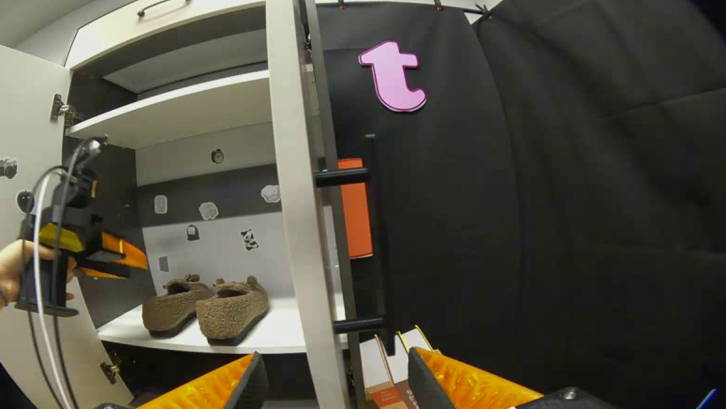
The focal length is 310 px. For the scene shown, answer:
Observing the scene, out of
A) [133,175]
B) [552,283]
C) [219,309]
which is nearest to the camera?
[219,309]

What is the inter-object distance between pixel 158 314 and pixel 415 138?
2.614ft

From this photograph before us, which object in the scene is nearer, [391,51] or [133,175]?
[133,175]

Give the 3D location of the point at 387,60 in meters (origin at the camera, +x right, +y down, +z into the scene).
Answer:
(0.089, -0.514, 0.847)

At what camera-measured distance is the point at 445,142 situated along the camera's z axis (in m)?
0.85

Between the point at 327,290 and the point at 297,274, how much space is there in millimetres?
17

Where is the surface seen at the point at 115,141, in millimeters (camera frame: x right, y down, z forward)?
(-568, -177, 507)

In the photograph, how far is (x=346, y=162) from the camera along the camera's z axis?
773mm

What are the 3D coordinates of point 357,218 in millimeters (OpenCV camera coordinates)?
(-14, 39, 758)

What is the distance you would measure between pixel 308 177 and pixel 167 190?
0.70 meters

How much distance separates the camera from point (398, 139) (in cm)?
83.6

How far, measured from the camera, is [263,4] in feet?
1.26

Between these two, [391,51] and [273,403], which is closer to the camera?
[273,403]

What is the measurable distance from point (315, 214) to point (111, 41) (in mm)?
625

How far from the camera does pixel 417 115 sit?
0.85 metres

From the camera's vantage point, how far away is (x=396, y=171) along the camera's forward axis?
0.83 m

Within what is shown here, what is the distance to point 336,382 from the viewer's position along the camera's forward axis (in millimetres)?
140

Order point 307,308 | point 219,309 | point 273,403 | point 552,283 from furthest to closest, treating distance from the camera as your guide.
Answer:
point 552,283
point 273,403
point 219,309
point 307,308

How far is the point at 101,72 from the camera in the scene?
0.41 meters

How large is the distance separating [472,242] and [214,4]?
3.008 ft

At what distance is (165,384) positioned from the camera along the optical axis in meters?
0.48

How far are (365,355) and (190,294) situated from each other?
354 mm

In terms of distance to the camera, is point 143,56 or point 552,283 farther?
point 552,283
